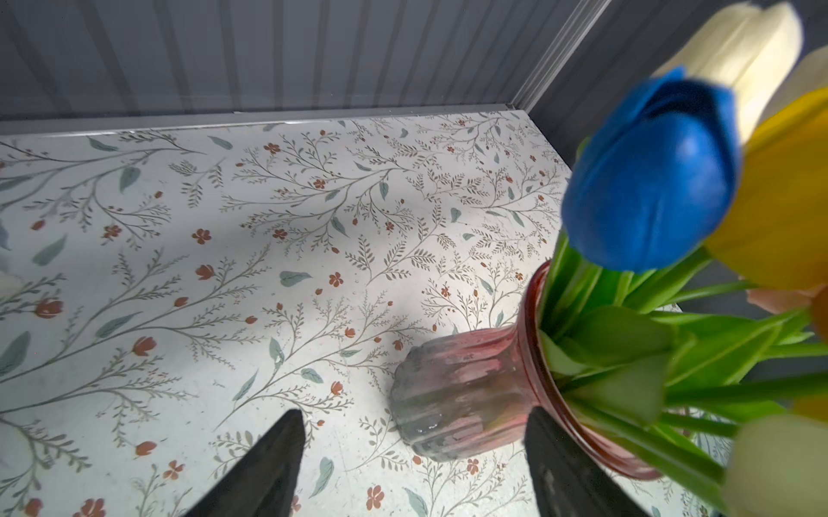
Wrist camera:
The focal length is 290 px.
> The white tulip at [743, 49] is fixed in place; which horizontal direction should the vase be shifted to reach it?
right
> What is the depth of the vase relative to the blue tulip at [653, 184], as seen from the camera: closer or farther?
farther
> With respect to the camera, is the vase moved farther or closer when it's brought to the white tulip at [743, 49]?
closer
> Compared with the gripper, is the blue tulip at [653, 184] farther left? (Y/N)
N
